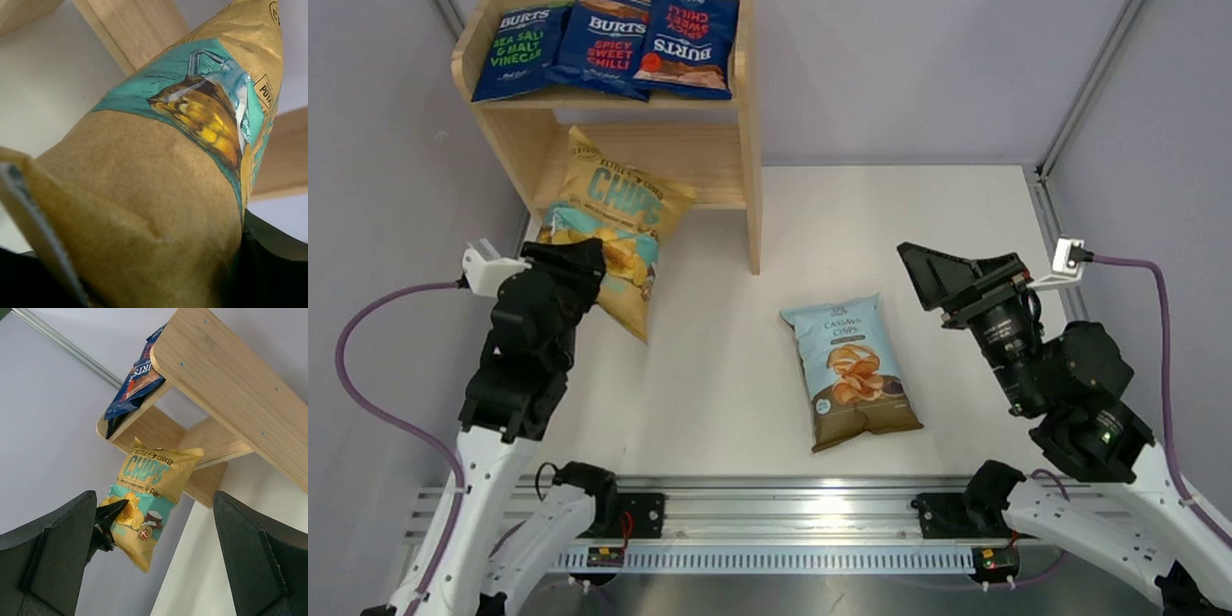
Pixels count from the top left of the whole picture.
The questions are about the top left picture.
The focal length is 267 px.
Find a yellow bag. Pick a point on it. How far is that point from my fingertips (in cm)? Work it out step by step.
Where the fingertips would meet: pixel (182, 200), depth ≈ 14.9 cm
Yellow bag: pixel (172, 170), depth ≈ 7.7 cm
Ahead = object depth − fingertip depth = 7.7 − 14.9 = -7.2 cm
Right of the fingertips ≈ -0.2 cm
Down from the fingertips ≈ -1.8 cm
Distance = √(ahead² + right² + down²) = √((-7.2)² + (-0.2)² + (-1.8)²) = 7.4 cm
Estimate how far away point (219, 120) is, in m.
0.098
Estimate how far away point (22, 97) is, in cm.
41.1
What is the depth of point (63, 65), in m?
0.487
